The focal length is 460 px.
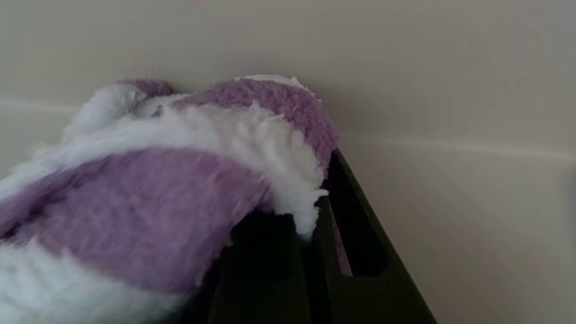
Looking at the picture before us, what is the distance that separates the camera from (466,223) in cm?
10.3

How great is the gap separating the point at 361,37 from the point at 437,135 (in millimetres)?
31

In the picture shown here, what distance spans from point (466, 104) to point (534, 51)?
0.69 inches

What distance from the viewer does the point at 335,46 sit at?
10.2 centimetres

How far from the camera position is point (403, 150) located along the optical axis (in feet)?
0.378

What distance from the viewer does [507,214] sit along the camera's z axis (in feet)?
0.341

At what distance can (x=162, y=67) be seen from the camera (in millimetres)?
112

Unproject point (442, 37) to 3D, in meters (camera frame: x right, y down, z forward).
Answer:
(0.033, -0.027, 0.100)

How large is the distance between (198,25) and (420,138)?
0.061 meters

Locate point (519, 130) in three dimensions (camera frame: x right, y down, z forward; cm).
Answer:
(5.4, -0.7, 10.9)

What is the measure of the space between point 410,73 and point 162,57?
0.059 m

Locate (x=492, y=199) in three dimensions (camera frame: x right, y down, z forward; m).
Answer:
(0.046, 0.008, 0.106)

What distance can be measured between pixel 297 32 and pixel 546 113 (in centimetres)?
5.9

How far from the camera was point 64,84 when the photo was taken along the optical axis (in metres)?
0.119

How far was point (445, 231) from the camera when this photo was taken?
10.2 centimetres

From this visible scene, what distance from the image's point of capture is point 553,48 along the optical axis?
97mm

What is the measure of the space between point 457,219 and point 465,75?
32 mm

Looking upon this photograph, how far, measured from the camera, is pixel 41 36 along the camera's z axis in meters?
0.112
